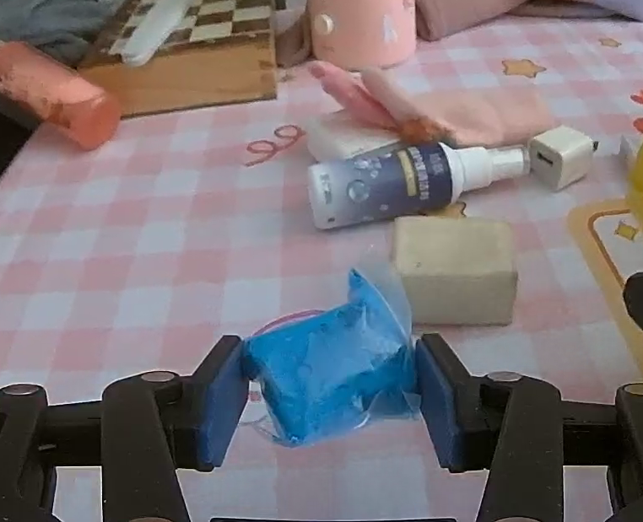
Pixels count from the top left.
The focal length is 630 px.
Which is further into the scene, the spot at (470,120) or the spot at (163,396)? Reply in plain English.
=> That's the spot at (470,120).
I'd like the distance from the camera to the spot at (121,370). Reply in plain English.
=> Maybe 10.3 inches.
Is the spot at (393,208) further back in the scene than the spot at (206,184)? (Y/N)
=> N.
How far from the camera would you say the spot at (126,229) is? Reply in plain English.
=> Around 13.4 inches.
